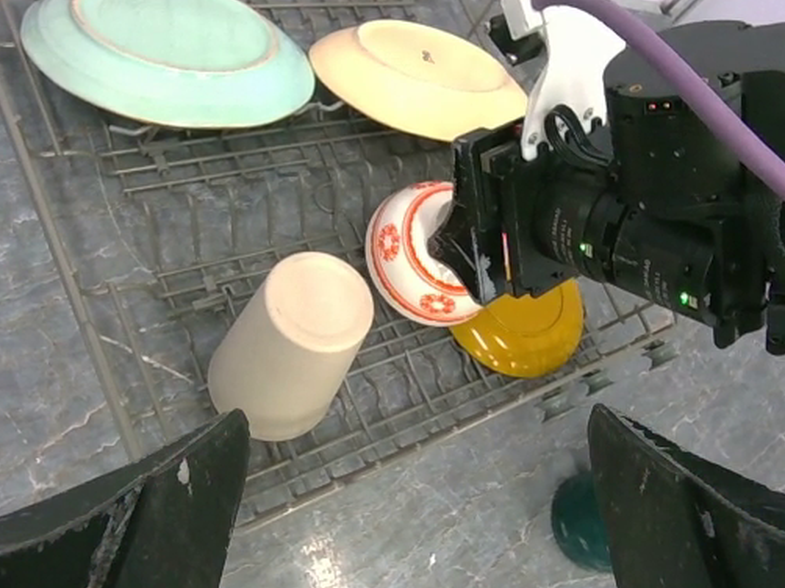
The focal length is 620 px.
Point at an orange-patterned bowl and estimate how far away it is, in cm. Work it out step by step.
Pixel: (421, 290)
Edges: (401, 190), (432, 326)
Size in the image = sqrt((432 - 401)^2 + (326 - 190)^2) = 139 px
Real size ≈ 10.2 cm
Distance = focal length * real size / size in the image = 620 * 10.2 / 139 = 45.5 cm
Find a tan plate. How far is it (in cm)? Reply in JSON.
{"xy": [418, 78], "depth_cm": 47.0}
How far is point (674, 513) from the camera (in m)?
0.10
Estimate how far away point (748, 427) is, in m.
0.66
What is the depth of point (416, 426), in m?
0.48
